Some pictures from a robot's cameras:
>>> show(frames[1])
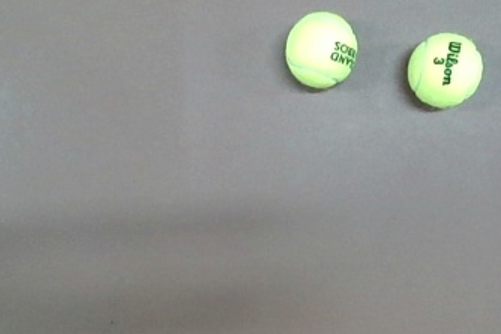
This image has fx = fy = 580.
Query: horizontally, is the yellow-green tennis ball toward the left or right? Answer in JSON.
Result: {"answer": "right"}
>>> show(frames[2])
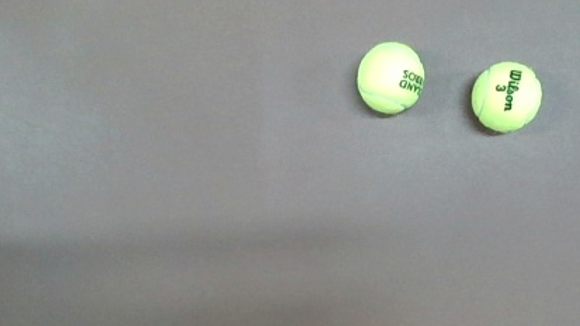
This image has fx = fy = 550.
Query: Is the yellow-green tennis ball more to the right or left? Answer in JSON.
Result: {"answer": "right"}
